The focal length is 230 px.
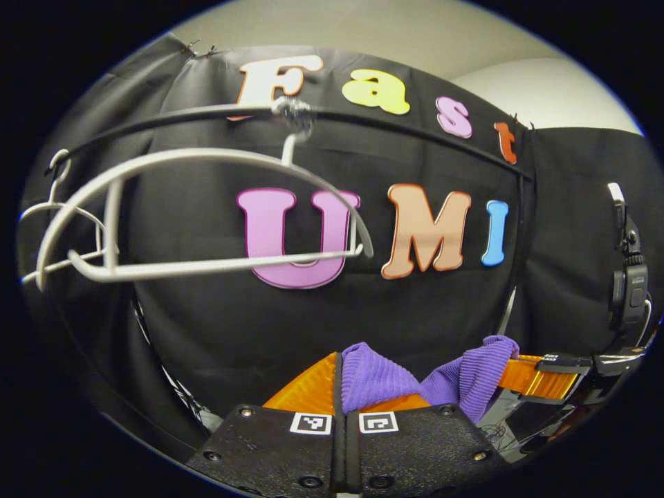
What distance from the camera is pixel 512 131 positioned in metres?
0.628

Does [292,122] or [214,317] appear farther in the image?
[214,317]

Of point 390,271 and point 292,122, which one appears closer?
point 292,122

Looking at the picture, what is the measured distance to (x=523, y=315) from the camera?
0.643 meters

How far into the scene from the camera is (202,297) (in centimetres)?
50.0

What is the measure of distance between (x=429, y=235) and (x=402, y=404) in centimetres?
57.7

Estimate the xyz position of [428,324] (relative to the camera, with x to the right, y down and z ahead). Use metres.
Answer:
(0.309, 0.276, 0.629)

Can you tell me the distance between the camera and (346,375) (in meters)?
0.101

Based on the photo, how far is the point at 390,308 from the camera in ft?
1.997

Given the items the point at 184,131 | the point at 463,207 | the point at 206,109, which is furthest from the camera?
the point at 463,207

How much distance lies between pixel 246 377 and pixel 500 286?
94.3 cm

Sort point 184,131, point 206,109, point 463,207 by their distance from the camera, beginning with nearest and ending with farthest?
point 206,109
point 184,131
point 463,207

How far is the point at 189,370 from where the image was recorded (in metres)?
0.476

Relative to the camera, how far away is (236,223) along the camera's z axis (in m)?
0.528

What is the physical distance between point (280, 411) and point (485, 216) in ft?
2.650

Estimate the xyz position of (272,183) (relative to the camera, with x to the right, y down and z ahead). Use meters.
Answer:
(-0.155, -0.189, 0.530)

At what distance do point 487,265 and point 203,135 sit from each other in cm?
102.8

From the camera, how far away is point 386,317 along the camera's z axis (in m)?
0.611

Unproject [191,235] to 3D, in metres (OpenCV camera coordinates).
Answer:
(-0.363, -0.041, 0.486)

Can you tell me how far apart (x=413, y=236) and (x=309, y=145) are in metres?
0.395

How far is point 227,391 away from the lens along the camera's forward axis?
1.692ft

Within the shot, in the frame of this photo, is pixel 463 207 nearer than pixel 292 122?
No

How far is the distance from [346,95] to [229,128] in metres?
0.356
